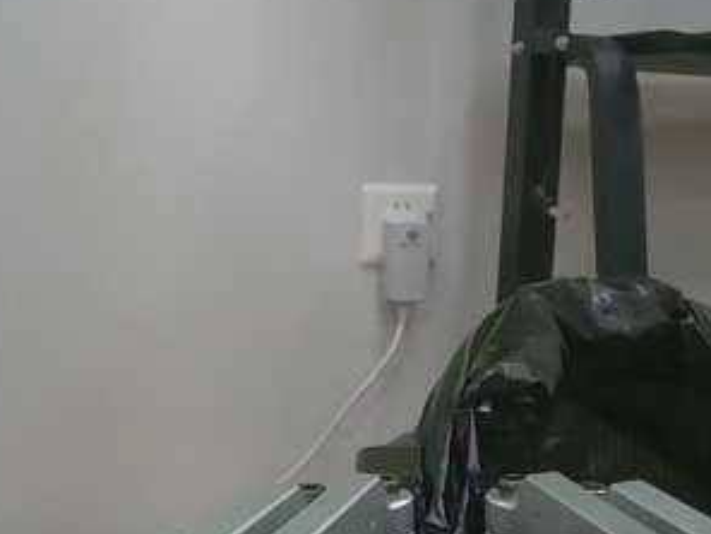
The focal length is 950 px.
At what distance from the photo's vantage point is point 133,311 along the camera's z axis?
93.9 centimetres

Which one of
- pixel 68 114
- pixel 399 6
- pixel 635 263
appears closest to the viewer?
pixel 635 263

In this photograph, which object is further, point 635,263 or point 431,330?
point 431,330

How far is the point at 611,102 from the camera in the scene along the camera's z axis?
0.77 meters

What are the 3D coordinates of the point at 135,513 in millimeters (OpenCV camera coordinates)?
(-223, 251, 976)

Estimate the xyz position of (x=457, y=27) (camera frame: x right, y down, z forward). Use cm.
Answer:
(10.8, -25.1, 98.7)

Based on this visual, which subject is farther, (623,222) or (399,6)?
(399,6)

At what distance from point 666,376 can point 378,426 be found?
0.77 m

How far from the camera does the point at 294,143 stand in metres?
0.96

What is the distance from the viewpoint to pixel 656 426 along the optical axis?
28.6cm

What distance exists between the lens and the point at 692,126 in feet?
3.59

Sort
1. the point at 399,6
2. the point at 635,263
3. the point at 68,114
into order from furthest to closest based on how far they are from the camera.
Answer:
1. the point at 399,6
2. the point at 68,114
3. the point at 635,263

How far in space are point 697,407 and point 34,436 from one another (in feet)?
2.57

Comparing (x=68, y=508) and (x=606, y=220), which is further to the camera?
(x=68, y=508)

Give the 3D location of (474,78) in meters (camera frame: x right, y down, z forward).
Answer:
(0.127, -0.201, 1.003)

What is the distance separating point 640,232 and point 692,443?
0.50 m

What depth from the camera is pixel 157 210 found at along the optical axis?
3.047ft

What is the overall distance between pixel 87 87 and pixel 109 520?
0.43 m

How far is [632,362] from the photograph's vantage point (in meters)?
0.27

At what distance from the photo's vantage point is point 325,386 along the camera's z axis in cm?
101.3

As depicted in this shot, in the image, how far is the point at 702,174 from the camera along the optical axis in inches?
43.66

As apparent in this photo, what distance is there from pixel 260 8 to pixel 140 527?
0.54 meters

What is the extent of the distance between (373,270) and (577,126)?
0.28m
